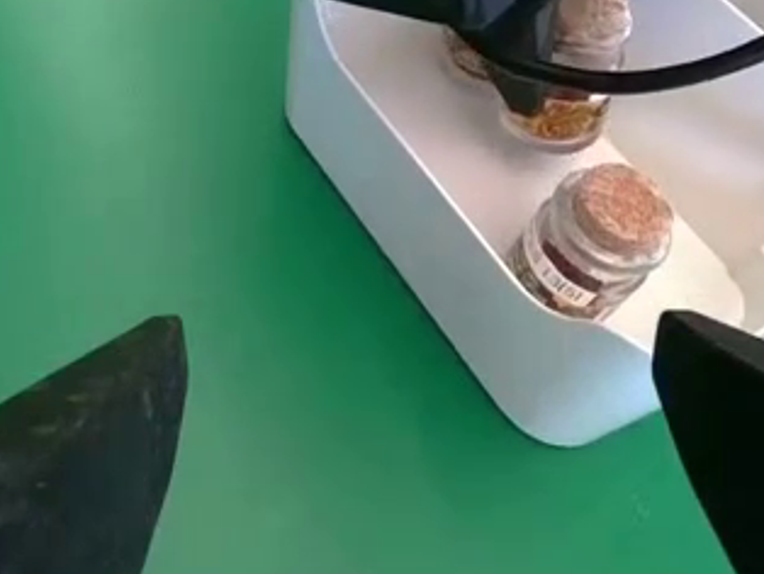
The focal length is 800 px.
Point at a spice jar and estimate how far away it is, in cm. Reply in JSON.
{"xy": [594, 242], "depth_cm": 24.2}
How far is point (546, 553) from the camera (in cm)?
23.8
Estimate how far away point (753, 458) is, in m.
0.085
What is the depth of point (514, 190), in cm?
31.5
